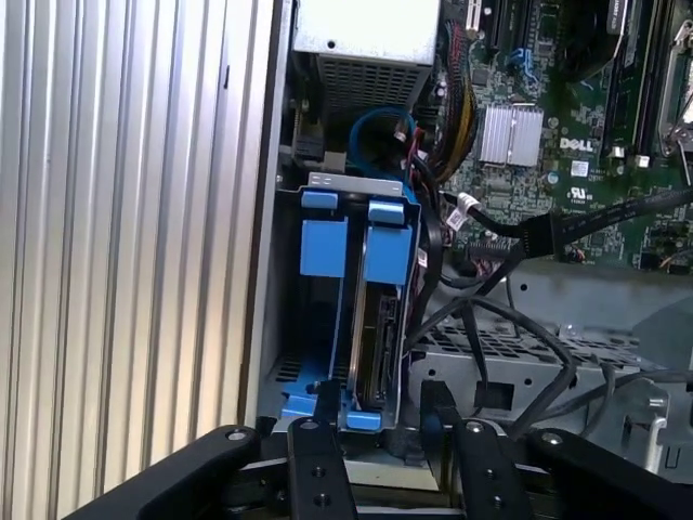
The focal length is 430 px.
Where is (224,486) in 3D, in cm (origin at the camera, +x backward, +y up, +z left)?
(-10.0, -5.2, 2.9)

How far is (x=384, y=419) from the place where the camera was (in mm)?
212

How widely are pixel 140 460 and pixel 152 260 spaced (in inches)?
6.93

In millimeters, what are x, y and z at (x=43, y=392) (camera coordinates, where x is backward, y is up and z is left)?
(-363, -110, 260)

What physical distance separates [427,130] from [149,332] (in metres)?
0.278

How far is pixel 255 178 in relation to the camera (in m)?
0.354

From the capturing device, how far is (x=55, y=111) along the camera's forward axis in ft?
1.137

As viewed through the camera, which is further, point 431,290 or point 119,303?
point 119,303

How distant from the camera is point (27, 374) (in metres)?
0.362

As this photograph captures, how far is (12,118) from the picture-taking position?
34.7 centimetres

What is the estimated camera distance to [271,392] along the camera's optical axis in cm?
23.6

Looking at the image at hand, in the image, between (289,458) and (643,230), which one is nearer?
(289,458)

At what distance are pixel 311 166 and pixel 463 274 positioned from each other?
0.163 metres

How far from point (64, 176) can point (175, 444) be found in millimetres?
246

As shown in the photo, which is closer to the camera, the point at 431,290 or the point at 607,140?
the point at 431,290

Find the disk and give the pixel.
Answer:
[378, 339]

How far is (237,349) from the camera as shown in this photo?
14.34 inches

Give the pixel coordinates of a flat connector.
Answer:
(539,232)

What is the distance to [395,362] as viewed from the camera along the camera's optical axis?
21.5cm
